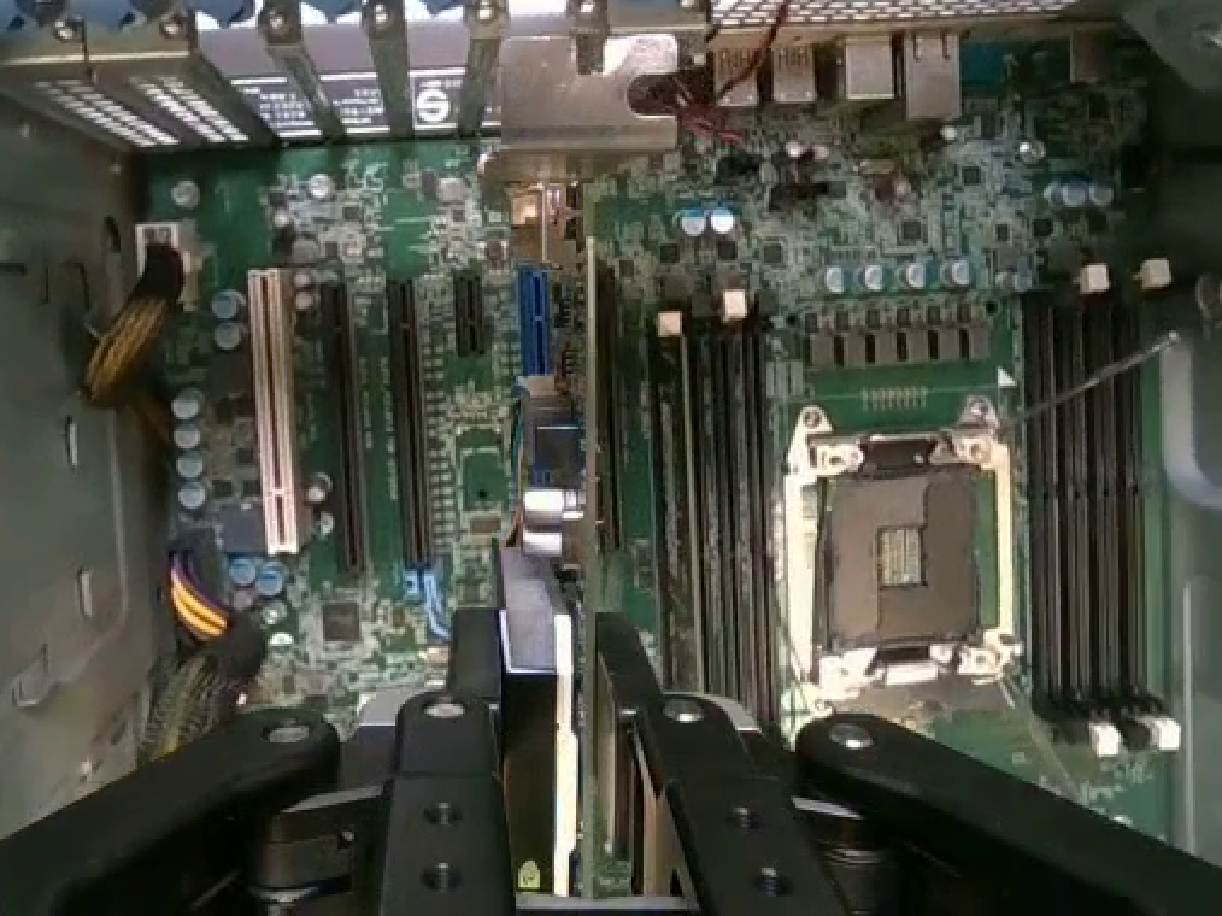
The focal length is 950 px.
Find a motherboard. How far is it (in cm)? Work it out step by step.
Location: (731, 374)
Edges: (169, 456), (1155, 435)
Size in pixels = √((1155 − 169)² + (456 − 435)²) = 986 px
Physical size ≈ 31.8 cm
Distance from the camera = focal length × physical size ÷ size in pixels = 950 × 31.8 ÷ 986 = 30.6 cm
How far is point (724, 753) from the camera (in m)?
0.096
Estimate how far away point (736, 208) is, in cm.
30.0
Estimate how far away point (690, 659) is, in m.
0.301
